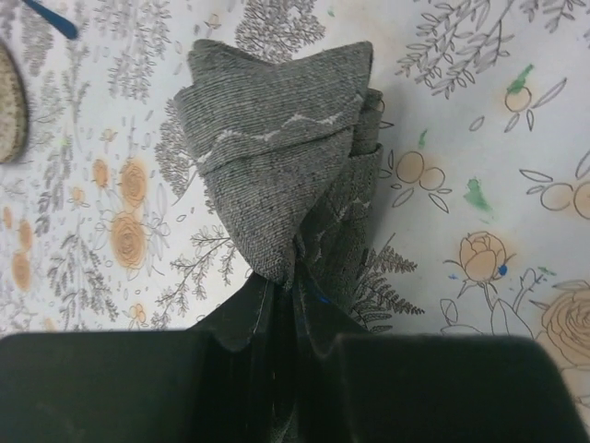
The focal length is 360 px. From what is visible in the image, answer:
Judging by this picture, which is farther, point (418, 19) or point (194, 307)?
point (194, 307)

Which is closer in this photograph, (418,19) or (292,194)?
(292,194)

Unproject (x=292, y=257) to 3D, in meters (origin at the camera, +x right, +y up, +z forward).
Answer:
(0.002, -0.011, 0.119)

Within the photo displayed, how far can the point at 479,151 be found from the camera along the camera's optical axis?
0.134 m

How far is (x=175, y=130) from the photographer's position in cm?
21.8

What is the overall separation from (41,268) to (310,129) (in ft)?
1.059

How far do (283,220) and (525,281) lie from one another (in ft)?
0.301

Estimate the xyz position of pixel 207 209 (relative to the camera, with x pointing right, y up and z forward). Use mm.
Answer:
(-46, 9, 210)

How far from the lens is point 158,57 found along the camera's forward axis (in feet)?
0.720

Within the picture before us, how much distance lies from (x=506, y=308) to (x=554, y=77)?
82 mm

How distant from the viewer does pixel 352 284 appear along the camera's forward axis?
0.534 ft

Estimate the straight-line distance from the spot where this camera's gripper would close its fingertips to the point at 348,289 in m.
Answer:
0.033

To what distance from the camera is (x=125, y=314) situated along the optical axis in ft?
0.867

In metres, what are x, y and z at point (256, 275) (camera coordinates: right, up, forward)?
(-0.010, -0.017, 0.120)

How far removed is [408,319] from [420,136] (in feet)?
0.251

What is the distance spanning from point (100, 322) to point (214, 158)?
0.750 feet

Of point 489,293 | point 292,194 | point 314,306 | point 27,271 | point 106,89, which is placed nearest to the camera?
point 314,306

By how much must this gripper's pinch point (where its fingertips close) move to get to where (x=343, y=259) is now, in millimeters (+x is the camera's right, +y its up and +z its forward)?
(25, 3, 4)

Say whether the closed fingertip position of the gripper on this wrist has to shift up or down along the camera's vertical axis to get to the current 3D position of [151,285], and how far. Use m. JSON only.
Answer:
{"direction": "down", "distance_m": 0.023}

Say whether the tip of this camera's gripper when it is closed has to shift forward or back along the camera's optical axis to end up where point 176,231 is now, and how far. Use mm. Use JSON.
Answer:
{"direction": "forward", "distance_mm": 76}

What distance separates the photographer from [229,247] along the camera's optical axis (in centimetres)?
20.4

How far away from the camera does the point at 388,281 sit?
157mm

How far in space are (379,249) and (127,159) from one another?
7.13 inches

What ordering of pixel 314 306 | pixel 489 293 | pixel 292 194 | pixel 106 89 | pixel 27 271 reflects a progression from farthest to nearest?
pixel 27 271
pixel 106 89
pixel 489 293
pixel 292 194
pixel 314 306

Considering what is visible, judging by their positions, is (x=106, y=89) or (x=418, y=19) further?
(x=106, y=89)

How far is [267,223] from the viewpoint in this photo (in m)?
0.117

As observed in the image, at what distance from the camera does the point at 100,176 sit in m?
0.264
